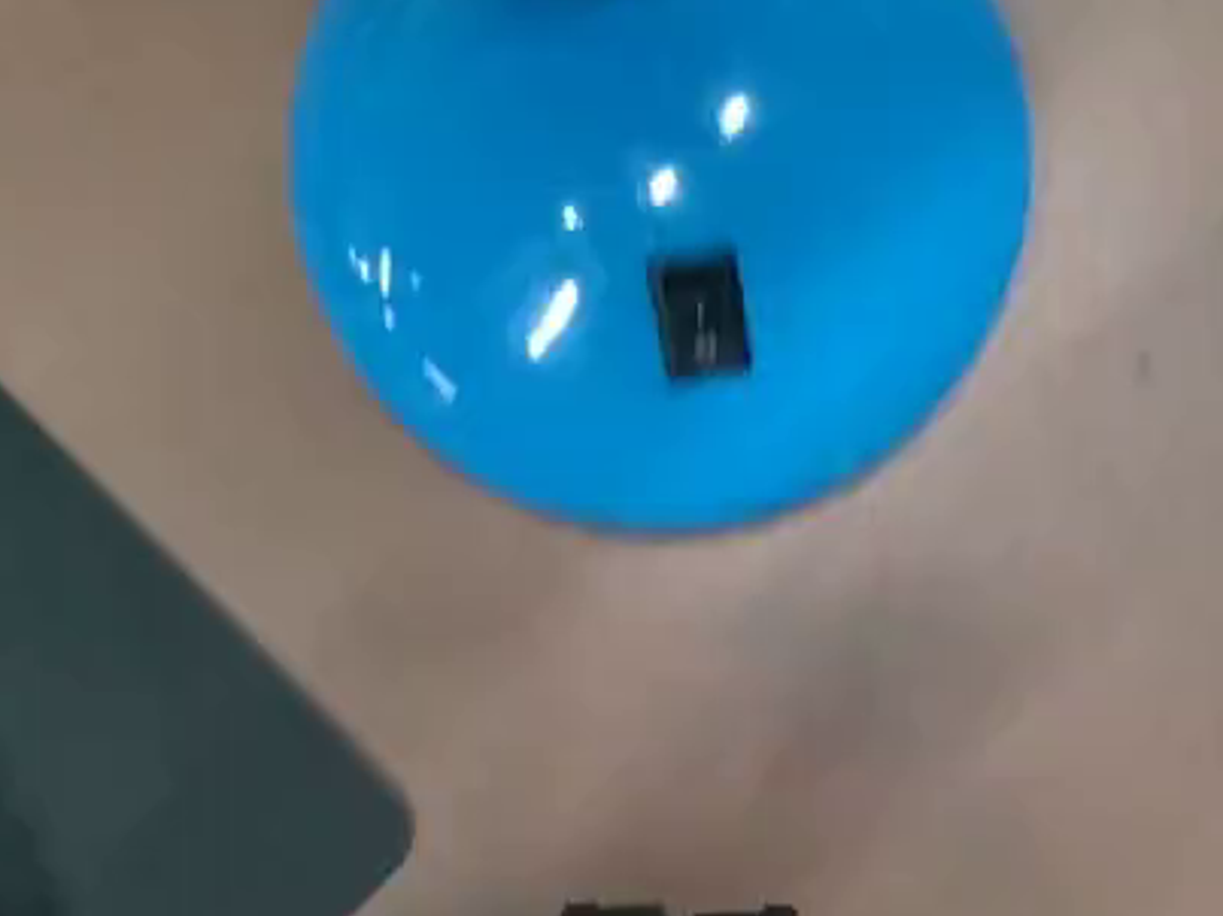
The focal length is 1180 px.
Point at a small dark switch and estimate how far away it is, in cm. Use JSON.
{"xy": [702, 316], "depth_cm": 21.3}
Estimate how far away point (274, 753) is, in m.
0.224
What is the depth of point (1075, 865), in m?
0.229
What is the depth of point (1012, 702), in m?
0.228
